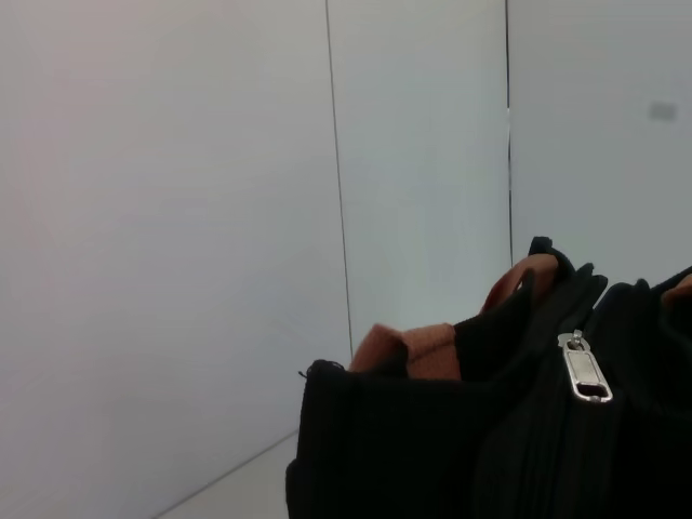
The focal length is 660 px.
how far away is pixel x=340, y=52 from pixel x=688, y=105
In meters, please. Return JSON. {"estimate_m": 0.509}
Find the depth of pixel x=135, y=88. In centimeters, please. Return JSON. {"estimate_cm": 43.2}
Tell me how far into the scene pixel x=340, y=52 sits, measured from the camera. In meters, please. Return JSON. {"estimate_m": 0.610}
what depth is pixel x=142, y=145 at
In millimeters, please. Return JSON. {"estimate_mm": 440}
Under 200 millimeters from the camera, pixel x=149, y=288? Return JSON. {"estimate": false}
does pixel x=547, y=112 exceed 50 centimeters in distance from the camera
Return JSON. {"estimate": true}
